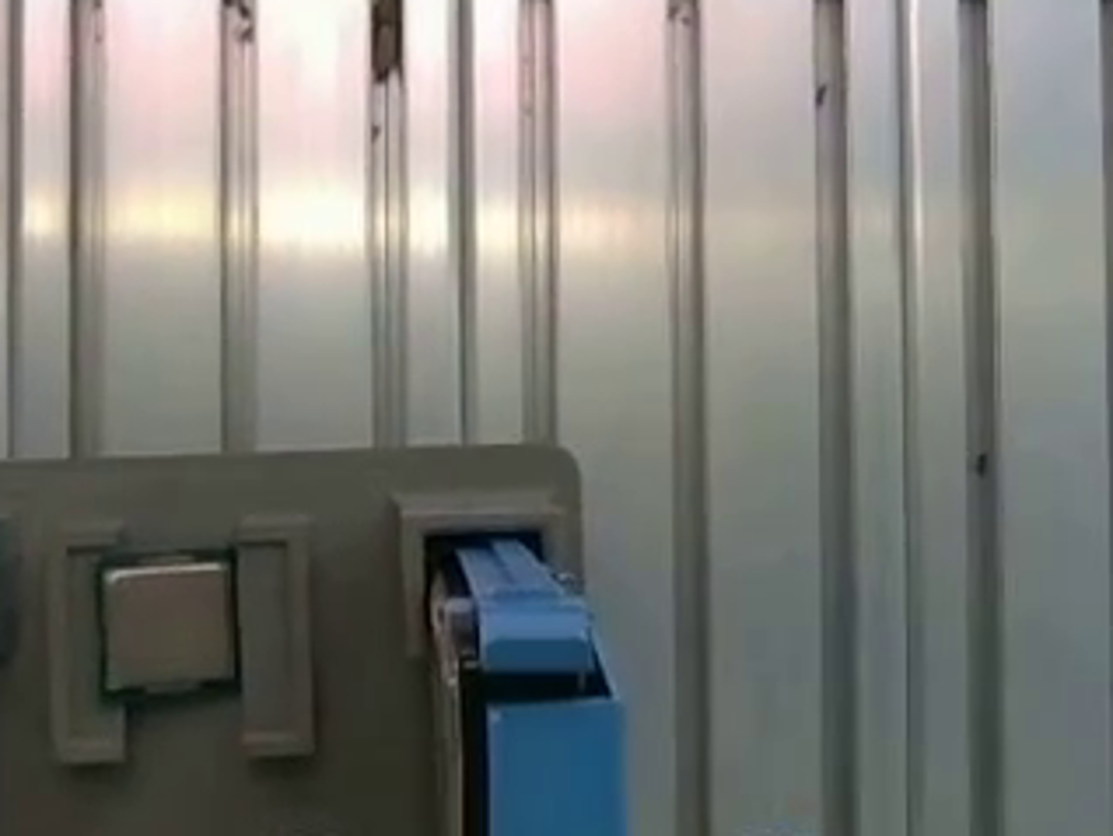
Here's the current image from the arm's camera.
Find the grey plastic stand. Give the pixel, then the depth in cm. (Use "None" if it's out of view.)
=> (x=351, y=508), 35.7 cm
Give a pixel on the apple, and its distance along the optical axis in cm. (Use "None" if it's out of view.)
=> None
